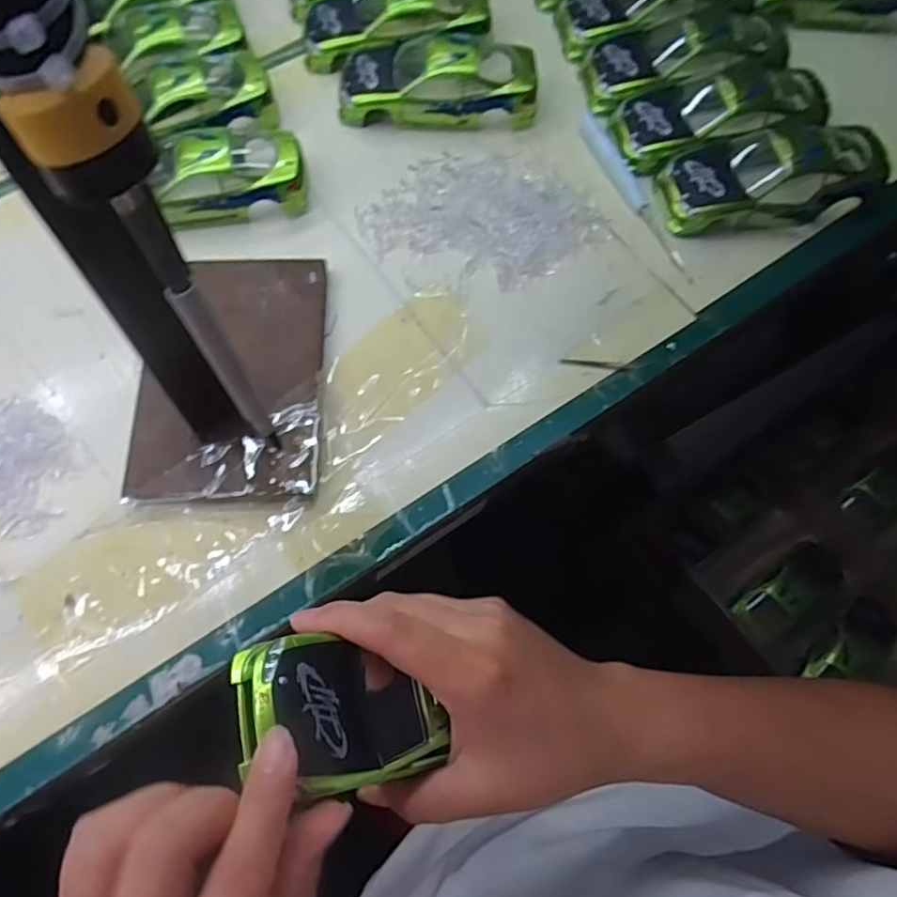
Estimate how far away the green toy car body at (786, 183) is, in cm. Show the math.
Opposite edges: (659, 197), (889, 160)
Actual size ≈ 14.1 cm
Apparent size = √((889 − 659)² + (197 − 160)²) = 233 px
Focal length ≈ 620 px
Distance from the camera = focal length × actual size ÷ apparent size = 620 × 14.1 ÷ 233 = 37.5 cm
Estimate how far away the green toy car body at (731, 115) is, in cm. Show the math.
Opposite edges: (613, 143), (820, 81)
Actual size ≈ 13.6 cm
Apparent size = √((820 − 613)² + (143 − 81)²) = 216 px
Distance from the camera = focal length × actual size ÷ apparent size = 620 × 13.6 ÷ 216 = 39.0 cm
